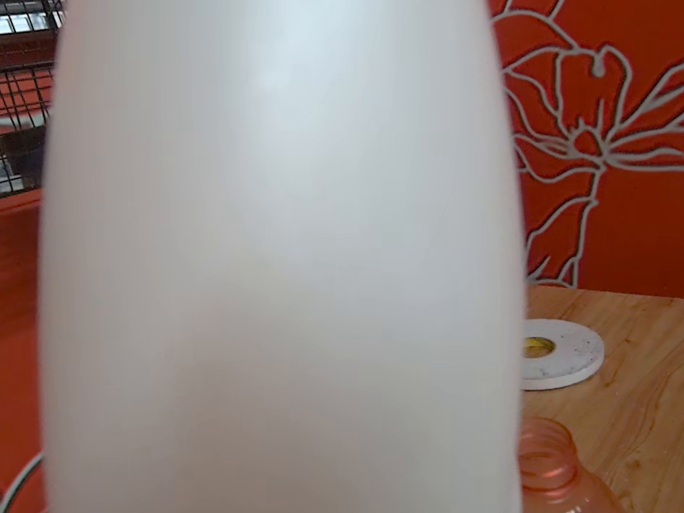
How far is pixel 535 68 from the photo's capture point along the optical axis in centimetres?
64.7

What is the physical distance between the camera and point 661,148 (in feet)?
1.884

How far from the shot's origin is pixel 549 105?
648 mm

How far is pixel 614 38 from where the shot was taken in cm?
57.5

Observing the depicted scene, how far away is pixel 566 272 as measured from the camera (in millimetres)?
699

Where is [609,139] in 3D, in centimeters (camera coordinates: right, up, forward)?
(31.9, 12.8, 60.9)

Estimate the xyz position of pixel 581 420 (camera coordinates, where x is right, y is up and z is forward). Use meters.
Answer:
(0.187, -0.122, 0.381)

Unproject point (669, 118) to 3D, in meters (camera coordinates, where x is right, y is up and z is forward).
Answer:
(0.357, 0.138, 0.561)

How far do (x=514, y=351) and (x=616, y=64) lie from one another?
2.073 feet

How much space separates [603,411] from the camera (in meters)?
0.383

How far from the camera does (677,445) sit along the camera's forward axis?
336 millimetres

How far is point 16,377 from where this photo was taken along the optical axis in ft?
1.308

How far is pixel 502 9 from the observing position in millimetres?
654
